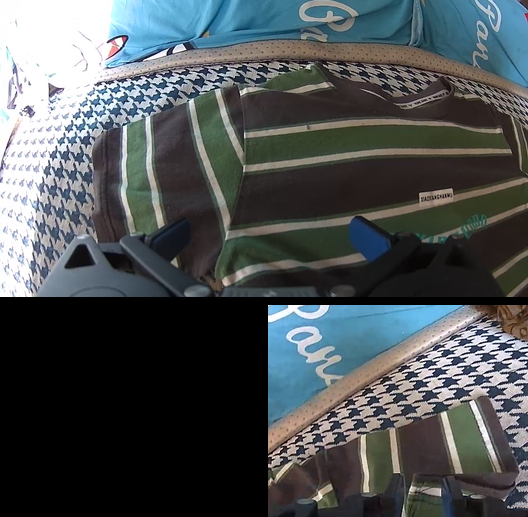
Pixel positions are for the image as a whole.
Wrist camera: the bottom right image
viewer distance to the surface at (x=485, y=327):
328 mm
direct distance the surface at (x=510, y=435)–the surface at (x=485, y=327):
162 mm
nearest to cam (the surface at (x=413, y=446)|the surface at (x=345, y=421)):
The surface at (x=413, y=446)
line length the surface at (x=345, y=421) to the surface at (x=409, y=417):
77 mm
